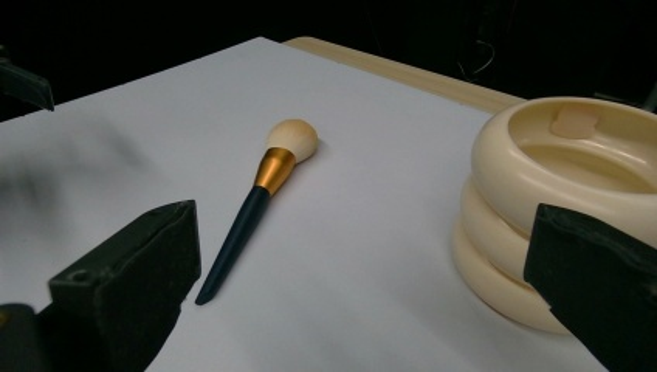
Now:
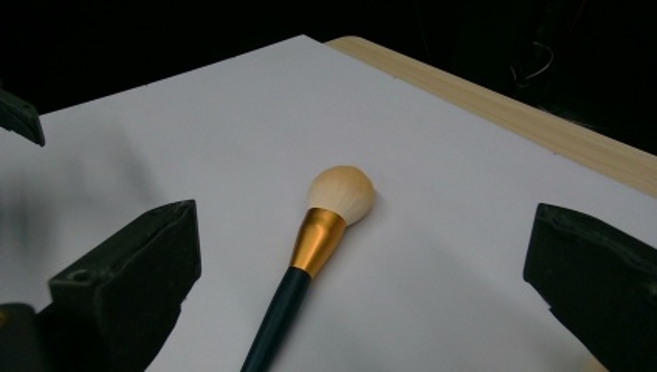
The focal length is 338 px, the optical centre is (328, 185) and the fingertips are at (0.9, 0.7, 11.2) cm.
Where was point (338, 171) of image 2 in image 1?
[288, 122]
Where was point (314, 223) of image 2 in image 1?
[271, 157]
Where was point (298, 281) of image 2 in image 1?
[258, 195]
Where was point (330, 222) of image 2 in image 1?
[283, 156]
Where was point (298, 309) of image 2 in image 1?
[260, 213]
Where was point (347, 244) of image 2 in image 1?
[298, 174]
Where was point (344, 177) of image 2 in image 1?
[293, 125]
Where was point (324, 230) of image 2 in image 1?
[279, 161]
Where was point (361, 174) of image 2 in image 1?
[307, 124]
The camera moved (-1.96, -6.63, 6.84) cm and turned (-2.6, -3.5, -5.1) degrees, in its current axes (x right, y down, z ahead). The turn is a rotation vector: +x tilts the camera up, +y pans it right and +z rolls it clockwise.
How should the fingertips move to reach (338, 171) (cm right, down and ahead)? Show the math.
Match in image 1: (288, 122)
Lens distortion: small
Without the rotation = (288, 122) rotated by (2.6, 3.5, 5.1) degrees = (315, 104)
Disparity in y = 104 - 171 = -67 px
Pixels from centre = 104 - 185 = -81 px
Depth = (focal length * move down - pixels from centre * move ahead) / disparity = (338 * (-6.63) - (-81) * 6.84) / (-67) = (-2240.94 - (-554.04)) / (-67) = -1686.9 / (-67) = 25.2 cm
Right of the camera = (x - centre x) * depth / focal length = (338 - 328) * 25.2 / 338 = 0.7 cm
Down from the camera = (y - centre y) * depth / focal length = (171 - 185) * 25.2 / 338 = -1.0 cm
Offset = (right, down, depth) - fingertips = (0.7, -1.0, 25.2) - (0.9, 0.7, 11.2) = (-0.2, -1.7, 14.0) cm
If I closed now, would that point be between the fingertips? no
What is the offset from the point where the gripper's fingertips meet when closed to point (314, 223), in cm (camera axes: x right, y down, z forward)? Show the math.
Match in image 1: (271, 157)
Lens distortion: small
Without the rotation = (271, 157) rotated by (2.6, 3.5, 5.1) degrees = (295, 138)
Disparity in y = 138 - 223 = -85 px
Pixels from centre = 138 - 185 = -47 px
Depth = (focal length * move down - pixels from centre * move ahead) / disparity = (338 * (-6.63) - (-47) * 6.84) / (-85) = (-2240.94 - (-321.48)) / (-85) = -1919.46 / (-85) = 22.6 cm
Right of the camera = (x - centre x) * depth / focal length = (314 - 328) * 22.6 / 338 = -0.9 cm
Down from the camera = (y - centre y) * depth / focal length = (223 - 185) * 22.6 / 338 = 2.5 cm
Offset = (right, down, depth) - fingertips = (-0.9, 2.5, 22.6) - (0.9, 0.7, 11.2) = (-1.8, 1.8, 11.4) cm
If I closed now, would that point be between the fingertips? no
